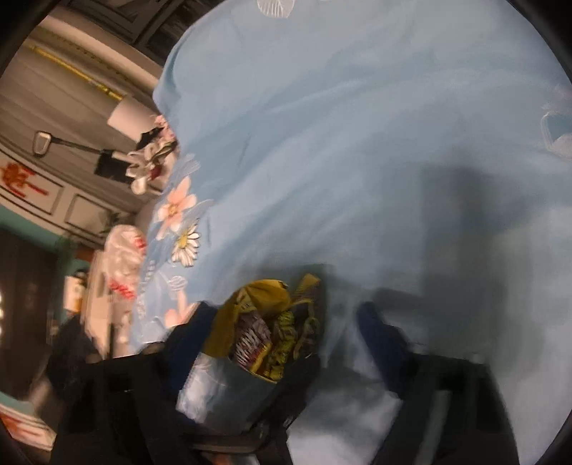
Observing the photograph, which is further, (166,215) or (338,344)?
(166,215)

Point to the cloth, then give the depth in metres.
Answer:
(357, 142), 0.164 metres

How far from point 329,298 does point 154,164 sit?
1.662 ft

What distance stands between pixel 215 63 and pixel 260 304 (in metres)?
0.38

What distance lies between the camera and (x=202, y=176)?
290mm

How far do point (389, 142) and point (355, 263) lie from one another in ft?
0.33

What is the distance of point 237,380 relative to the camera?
156 millimetres

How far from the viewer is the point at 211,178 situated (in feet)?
0.89

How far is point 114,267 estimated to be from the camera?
0.55 m

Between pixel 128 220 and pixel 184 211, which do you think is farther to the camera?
pixel 128 220

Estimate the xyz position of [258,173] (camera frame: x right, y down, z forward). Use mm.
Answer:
(-26, -71, 214)

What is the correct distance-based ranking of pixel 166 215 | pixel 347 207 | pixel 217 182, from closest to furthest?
1. pixel 347 207
2. pixel 217 182
3. pixel 166 215

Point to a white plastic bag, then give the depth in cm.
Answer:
[121, 258], 55.7 cm

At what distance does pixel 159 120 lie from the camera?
0.43 meters

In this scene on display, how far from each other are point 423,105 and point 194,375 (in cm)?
33.6

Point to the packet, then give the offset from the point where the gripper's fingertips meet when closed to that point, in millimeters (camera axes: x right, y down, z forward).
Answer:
(261,325), offset (-13, 7, -18)

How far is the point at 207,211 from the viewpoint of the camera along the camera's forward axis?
237 millimetres

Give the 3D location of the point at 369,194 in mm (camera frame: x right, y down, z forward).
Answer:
(60, -35, 146)

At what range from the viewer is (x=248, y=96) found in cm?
28.5

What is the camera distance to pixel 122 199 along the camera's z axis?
1.56 meters
